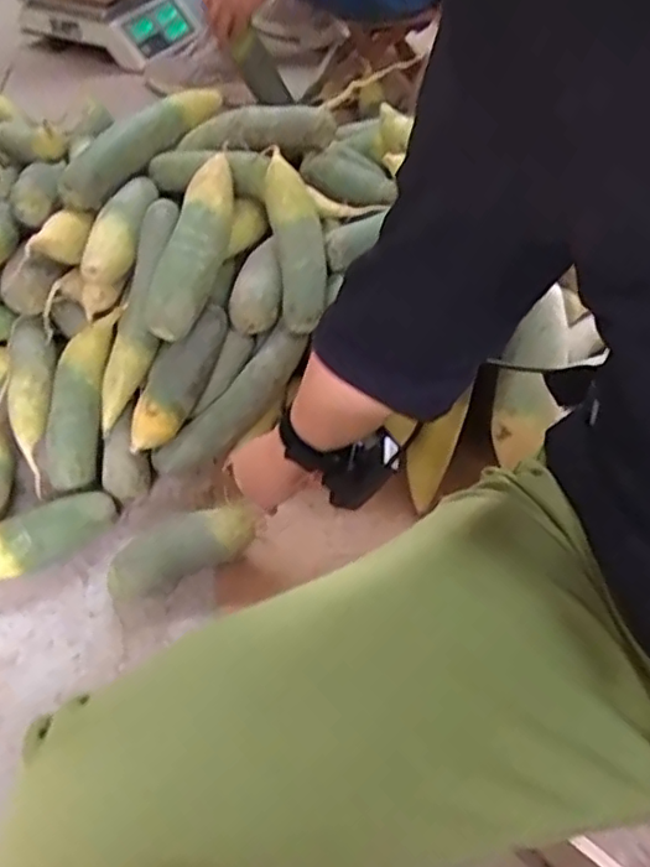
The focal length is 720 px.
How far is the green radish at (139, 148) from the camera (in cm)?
87.5
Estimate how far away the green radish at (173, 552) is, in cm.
74.6
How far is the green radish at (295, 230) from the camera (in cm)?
78.8
